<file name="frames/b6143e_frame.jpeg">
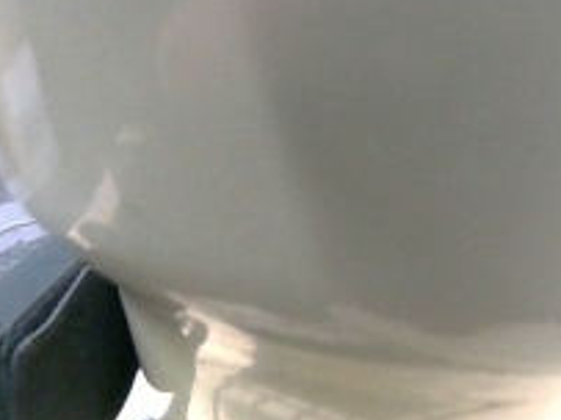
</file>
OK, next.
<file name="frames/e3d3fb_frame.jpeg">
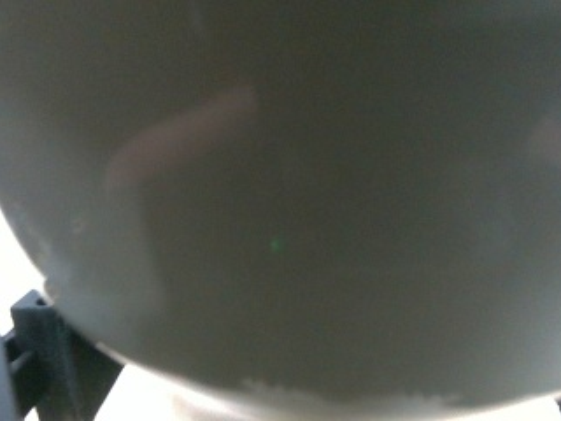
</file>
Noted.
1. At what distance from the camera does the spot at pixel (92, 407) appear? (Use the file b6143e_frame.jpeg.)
Around 83 millimetres.
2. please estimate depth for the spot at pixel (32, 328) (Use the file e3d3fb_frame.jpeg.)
Estimated at 75 millimetres.
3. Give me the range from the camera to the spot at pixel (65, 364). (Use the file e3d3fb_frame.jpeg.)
Somewhere near 74 millimetres.
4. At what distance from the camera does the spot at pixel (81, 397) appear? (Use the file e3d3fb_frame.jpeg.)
77 millimetres.
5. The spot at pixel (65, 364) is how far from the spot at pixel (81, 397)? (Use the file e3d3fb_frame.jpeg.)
The distance is about 8 millimetres.
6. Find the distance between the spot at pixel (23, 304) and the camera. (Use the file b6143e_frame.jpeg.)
Roughly 75 millimetres.
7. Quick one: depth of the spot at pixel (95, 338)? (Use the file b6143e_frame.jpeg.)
Somewhere near 83 millimetres.
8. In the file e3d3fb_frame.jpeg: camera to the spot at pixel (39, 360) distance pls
About 75 millimetres.
